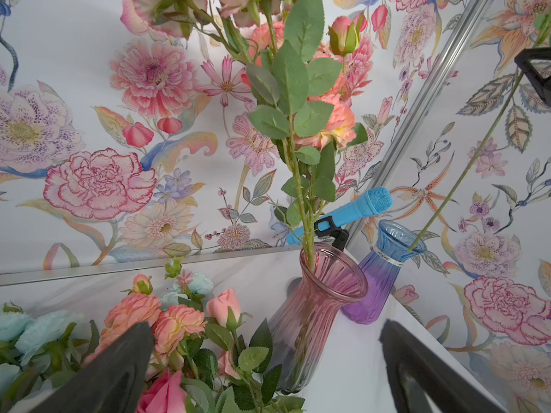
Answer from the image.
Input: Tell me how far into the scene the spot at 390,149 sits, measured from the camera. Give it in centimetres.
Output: 77.5 cm.
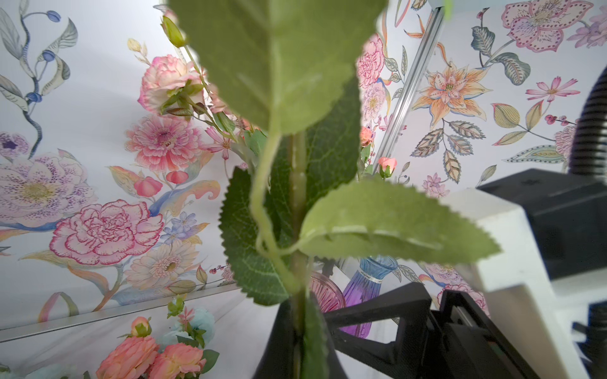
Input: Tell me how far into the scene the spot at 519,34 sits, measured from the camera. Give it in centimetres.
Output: 58.1 cm.
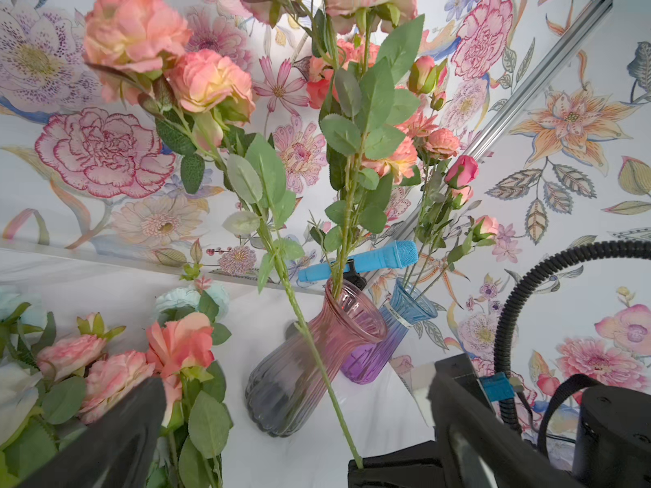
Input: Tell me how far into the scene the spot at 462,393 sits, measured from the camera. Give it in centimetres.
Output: 8.7 cm.
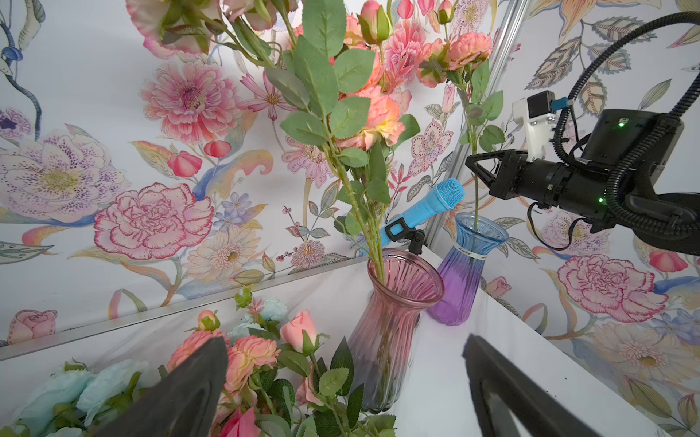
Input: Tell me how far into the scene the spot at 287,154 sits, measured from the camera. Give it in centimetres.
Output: 46.9 cm.
